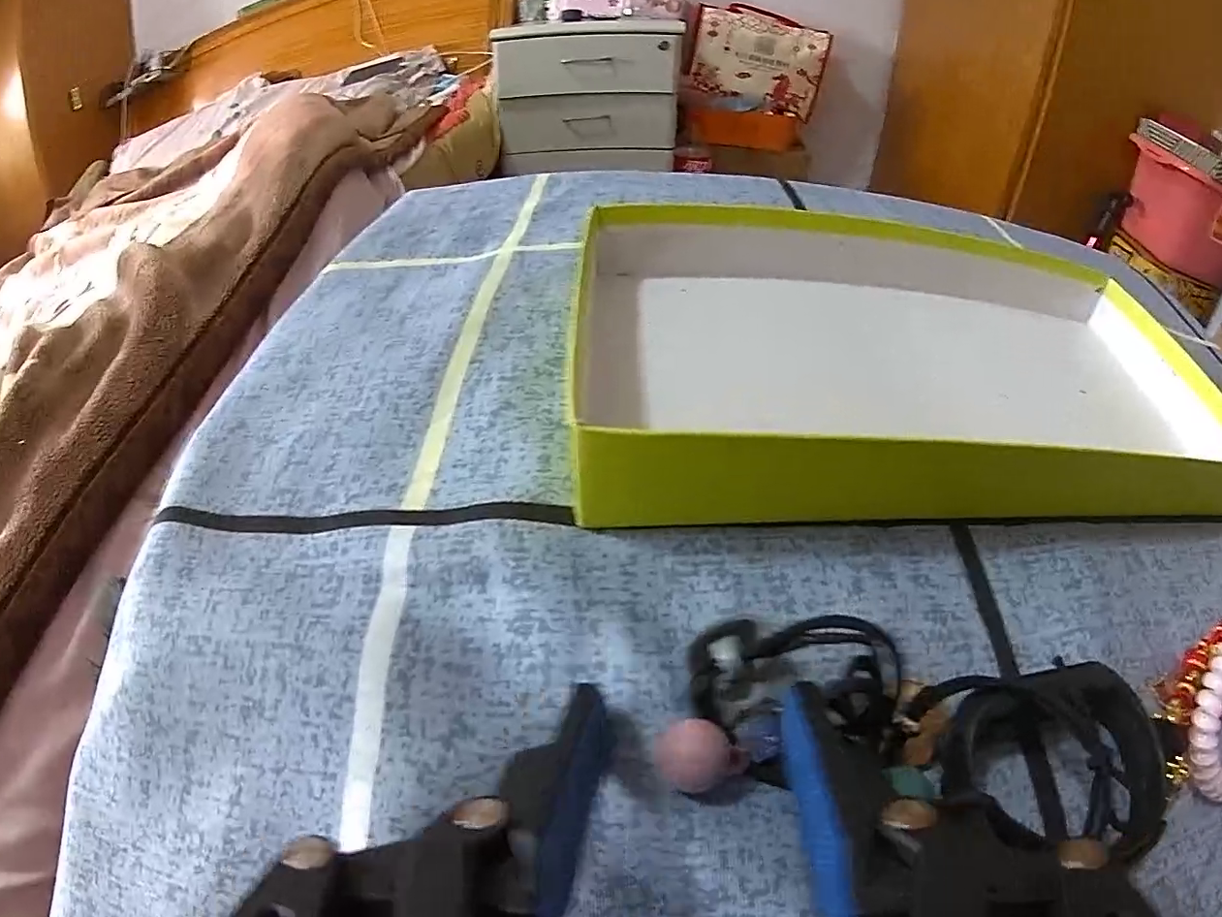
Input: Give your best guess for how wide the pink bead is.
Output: Roughly 16 mm.
